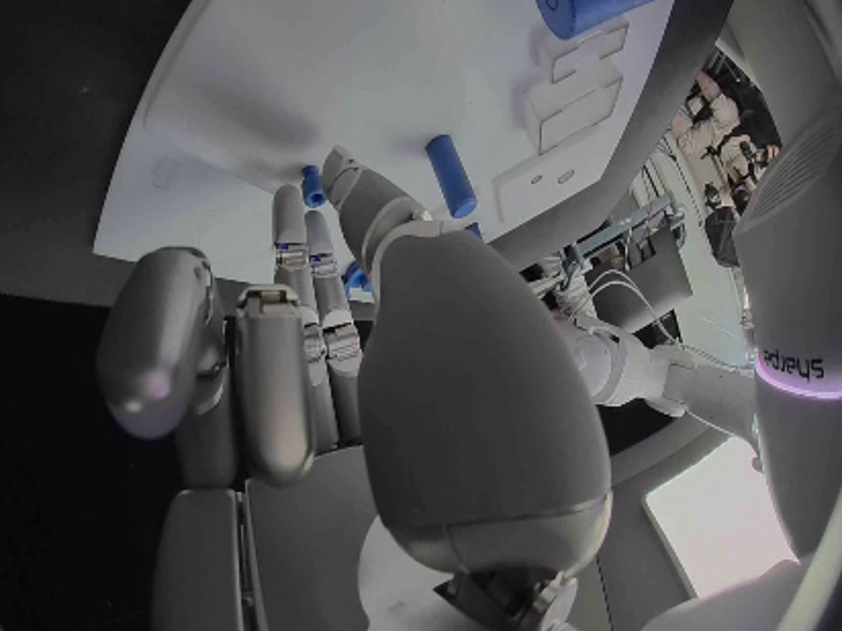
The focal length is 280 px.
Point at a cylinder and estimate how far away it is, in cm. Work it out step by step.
Pixel: (442, 152)
Edges: (436, 137), (466, 215)
Size in pixels = √((466 - 436)² + (215 - 137)²) = 84 px
True size ≈ 4.3 cm
Depth = focal length · true size / size in pixels = 280 · 4.3 / 84 = 14.3 cm
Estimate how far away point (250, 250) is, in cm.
19.7
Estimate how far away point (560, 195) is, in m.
0.309
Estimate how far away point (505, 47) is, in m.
0.114
